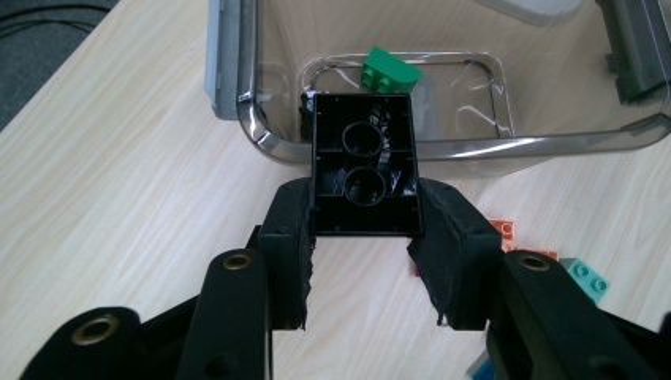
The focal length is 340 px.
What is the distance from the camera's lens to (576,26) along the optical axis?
0.31 m

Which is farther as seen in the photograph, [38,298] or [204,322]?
[38,298]

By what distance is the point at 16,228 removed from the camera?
0.972ft

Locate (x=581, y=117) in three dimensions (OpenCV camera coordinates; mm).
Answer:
(184, -54, 254)

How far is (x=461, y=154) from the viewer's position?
0.17m

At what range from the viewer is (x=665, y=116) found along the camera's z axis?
17.9 centimetres

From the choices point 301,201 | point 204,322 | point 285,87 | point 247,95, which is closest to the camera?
point 204,322

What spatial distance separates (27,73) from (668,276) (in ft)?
4.74

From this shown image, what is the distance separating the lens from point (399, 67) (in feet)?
0.95

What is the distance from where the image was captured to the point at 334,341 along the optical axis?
0.905ft

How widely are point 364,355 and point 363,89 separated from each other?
9.09 inches

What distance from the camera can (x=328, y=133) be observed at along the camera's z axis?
0.12 m

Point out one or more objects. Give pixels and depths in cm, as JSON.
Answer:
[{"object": "black brick", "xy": [364, 162], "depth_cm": 10.2}, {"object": "green brick", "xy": [388, 68], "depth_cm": 28.9}]

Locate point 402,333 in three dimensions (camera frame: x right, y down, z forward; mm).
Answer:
(54, 115, 277)

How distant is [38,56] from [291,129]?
1.17 metres

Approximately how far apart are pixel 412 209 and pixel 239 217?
0.23m

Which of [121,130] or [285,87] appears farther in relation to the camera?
[121,130]

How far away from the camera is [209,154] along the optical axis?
0.31 meters
